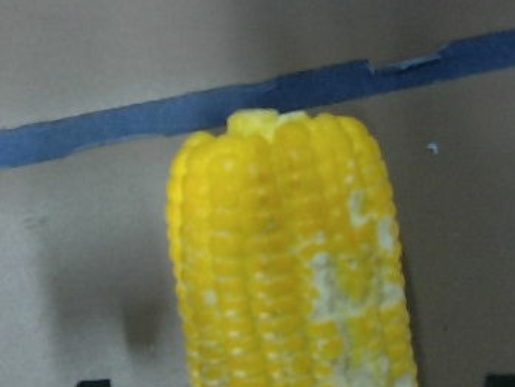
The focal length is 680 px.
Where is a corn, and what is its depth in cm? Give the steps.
Location: (284, 227)
Endpoints: (184, 328), (404, 300)
Size in pixels = √((404 − 184)² + (328 − 300)²) = 222 px
Actual size ≈ 4.8 cm
Depth = focal length × actual size / size in pixels = 680 × 4.8 / 222 = 14.7 cm
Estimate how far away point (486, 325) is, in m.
0.184
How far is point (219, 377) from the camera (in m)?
0.143
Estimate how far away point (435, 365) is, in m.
0.184
